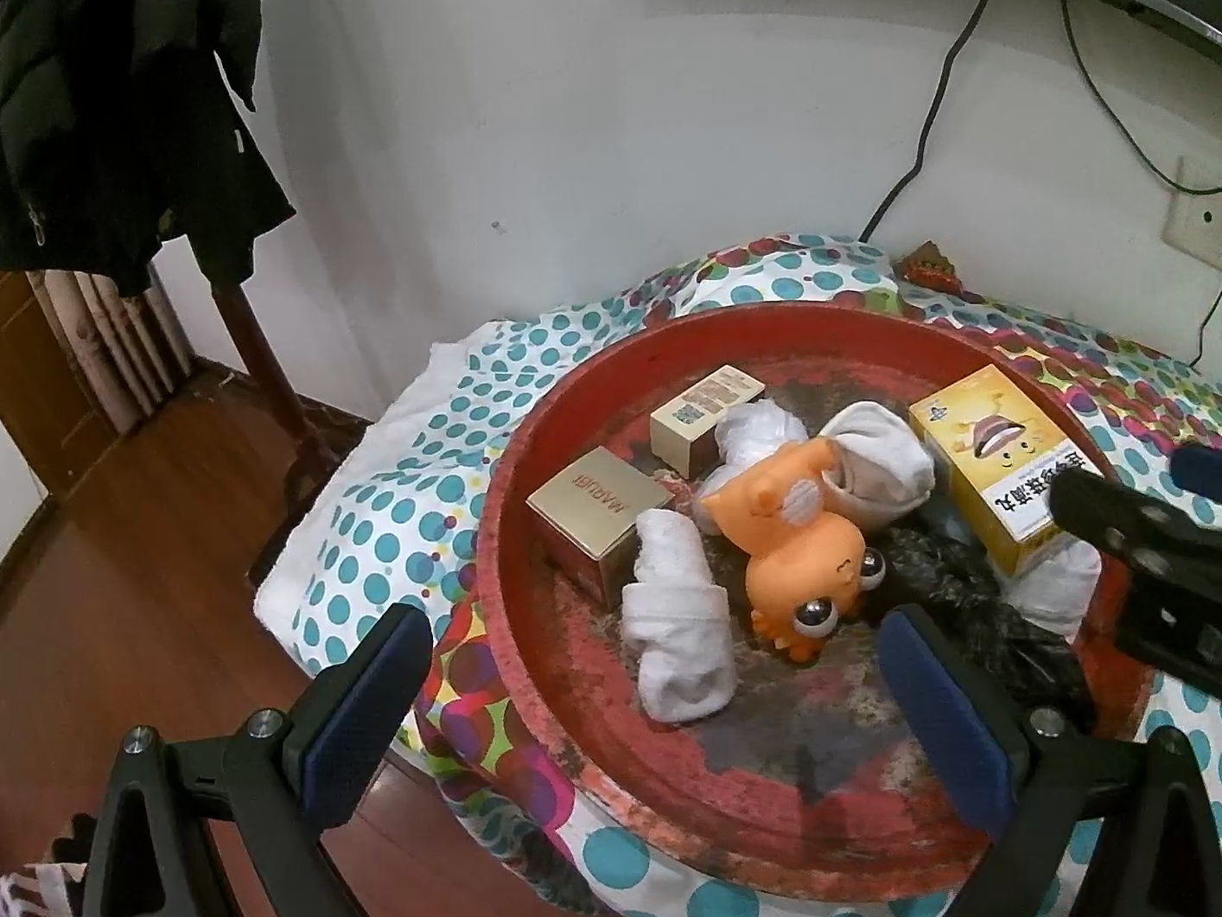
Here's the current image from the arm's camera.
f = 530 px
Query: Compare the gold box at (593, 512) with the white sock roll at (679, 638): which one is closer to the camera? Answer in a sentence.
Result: The gold box at (593, 512) and the white sock roll at (679, 638) differ in depth, and the closer of them is the white sock roll.
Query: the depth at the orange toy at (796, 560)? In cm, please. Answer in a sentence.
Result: The orange toy at (796, 560) lies at roughly 18.5 centimeters from the camera.
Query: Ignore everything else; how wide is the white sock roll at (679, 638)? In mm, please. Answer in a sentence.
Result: The estimated width of the white sock roll at (679, 638) is 38 millimeters.
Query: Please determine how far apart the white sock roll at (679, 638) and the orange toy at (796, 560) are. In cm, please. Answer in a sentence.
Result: From the white sock roll at (679, 638) to the orange toy at (796, 560) it is 5.1 centimeters.
